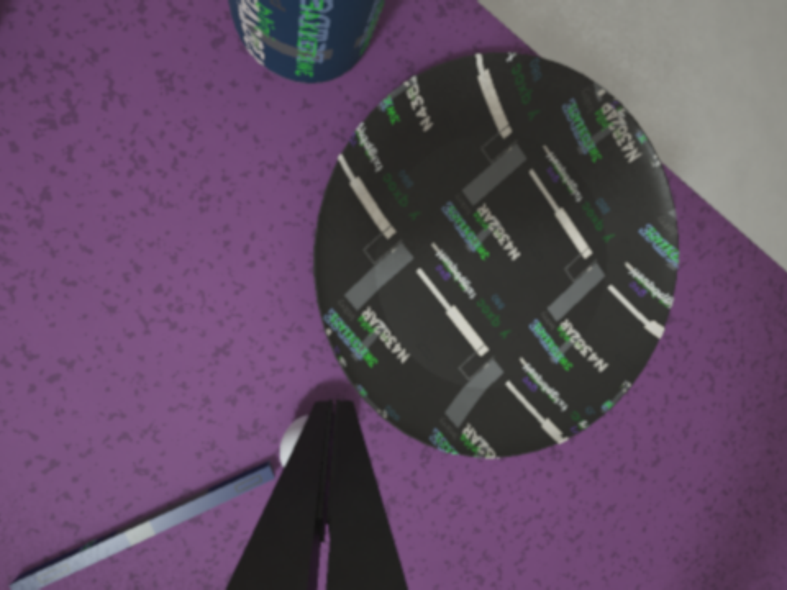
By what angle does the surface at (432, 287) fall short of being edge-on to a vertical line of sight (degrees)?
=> 90
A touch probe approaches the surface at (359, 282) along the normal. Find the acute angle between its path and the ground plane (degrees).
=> 70
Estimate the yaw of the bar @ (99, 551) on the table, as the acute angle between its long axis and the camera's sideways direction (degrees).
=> 20
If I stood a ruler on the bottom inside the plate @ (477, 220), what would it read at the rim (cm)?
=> 1.7
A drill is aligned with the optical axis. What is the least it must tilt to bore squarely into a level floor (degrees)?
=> 17
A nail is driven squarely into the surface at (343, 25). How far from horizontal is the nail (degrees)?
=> 0
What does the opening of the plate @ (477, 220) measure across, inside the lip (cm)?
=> 22.7
